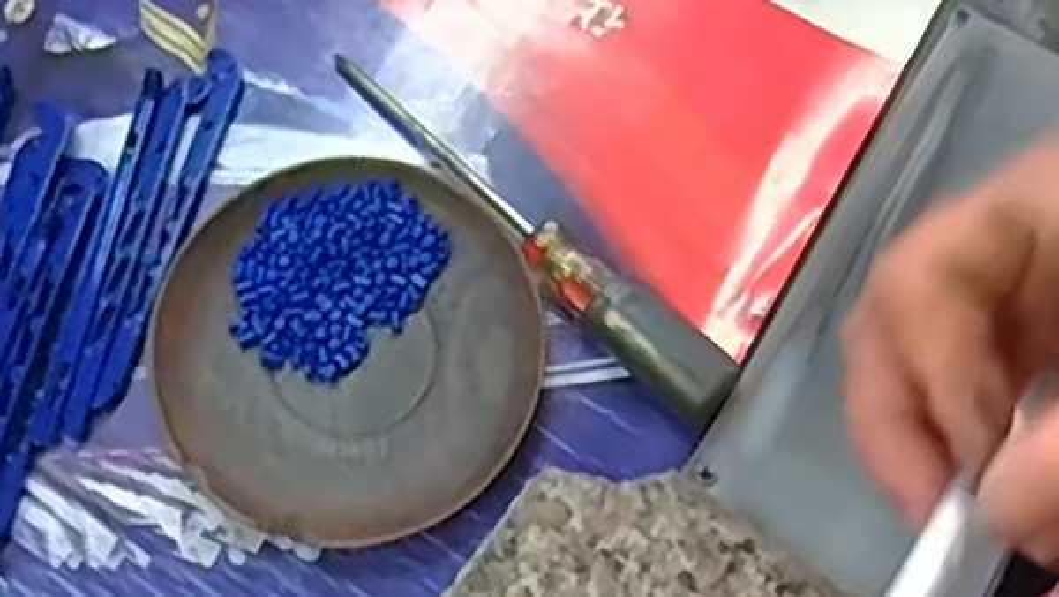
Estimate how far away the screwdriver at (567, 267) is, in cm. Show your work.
Edges: (335, 69), (723, 400)
Physical span across the view ≈ 16.0 cm
Apparent span = √((723 − 335)² + (400 − 69)²) = 510 px
Focal length ≈ 1130 px
Distance from the camera = focal length × physical span ÷ apparent span = 1130 × 16.0 ÷ 510 = 35.5 cm
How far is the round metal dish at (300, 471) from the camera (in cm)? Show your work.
Edges: (145, 355), (545, 355)
Physical span across the view ≈ 12.2 cm
Apparent span = 545 − 145 = 400 px
Distance from the camera = focal length × physical span ÷ apparent span = 1130 × 12.2 ÷ 400 = 34.5 cm
